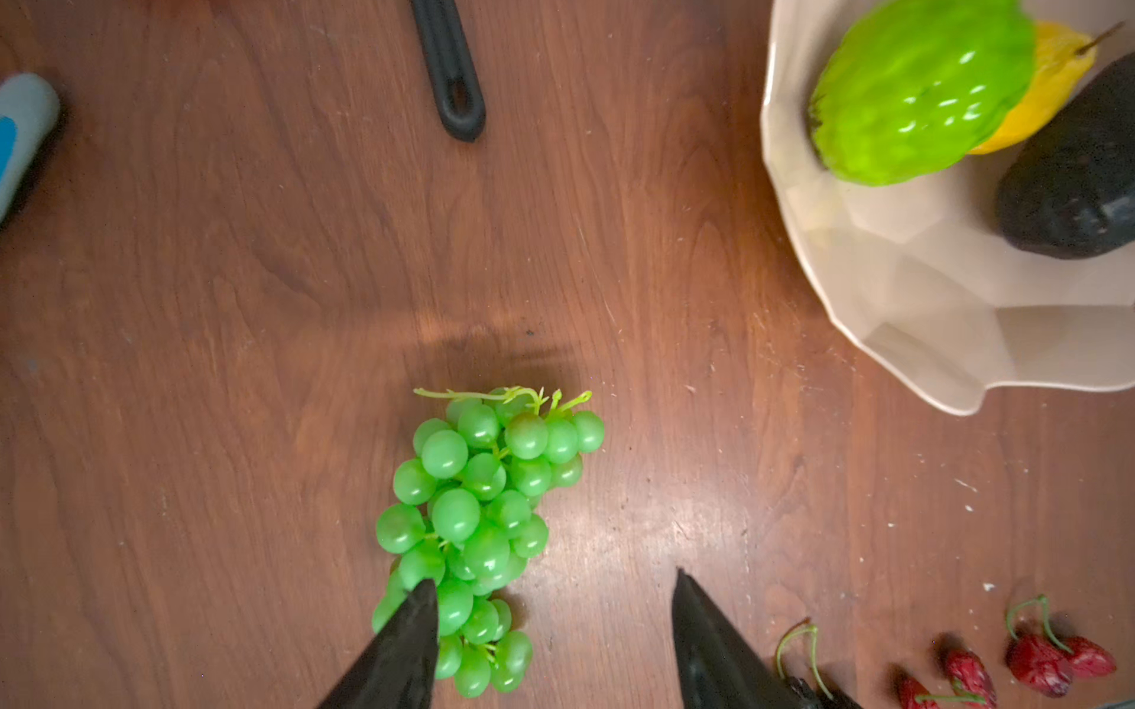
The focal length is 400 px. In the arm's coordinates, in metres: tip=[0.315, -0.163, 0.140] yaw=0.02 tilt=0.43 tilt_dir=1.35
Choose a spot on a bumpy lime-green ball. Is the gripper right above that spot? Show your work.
Bumpy lime-green ball: at (928, 72)
Where the gripper would land: (533, 485)
Error right in the picture: about 0.156 m
Error up in the picture: about 0.158 m
Picture right, in the arm's axes = (cos(yaw), sin(yaw)) = (cos(0.02), sin(0.02)) = (1.000, 0.020)
Picture up, in the arm's axes = (-sin(yaw), cos(yaw)) = (-0.020, 1.000)
Move = error right * picture right + error up * picture up = 0.156 * (1.000, 0.020) + 0.158 * (-0.020, 1.000) = (0.153, 0.161) m
Goal = tip + move = (0.315, -0.163) + (0.153, 0.161) = (0.468, -0.002) m
Distance to move = sqrt(0.153^2 + 0.161^2) = 0.222 m
Lined up (within 0.02 m)? 0.222 >= 0.02, so no
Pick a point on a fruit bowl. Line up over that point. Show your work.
Fruit bowl: at (975, 316)
Where the gripper would land: (533, 485)
Error right in the picture: about 0.240 m
Error up in the picture: about 0.072 m
Picture right, in the arm's axes = (cos(yaw), sin(yaw)) = (cos(0.02), sin(0.02)) = (1.000, 0.020)
Picture up, in the arm's axes = (-sin(yaw), cos(yaw)) = (-0.020, 1.000)
Move = error right * picture right + error up * picture up = 0.240 * (1.000, 0.020) + 0.072 * (-0.020, 1.000) = (0.239, 0.077) m
Goal = tip + move = (0.315, -0.163) + (0.239, 0.077) = (0.554, -0.086) m
Distance to move = sqrt(0.239^2 + 0.077^2) = 0.251 m
Lined up before moving (within 0.02 m)? 0.251 >= 0.02, so no
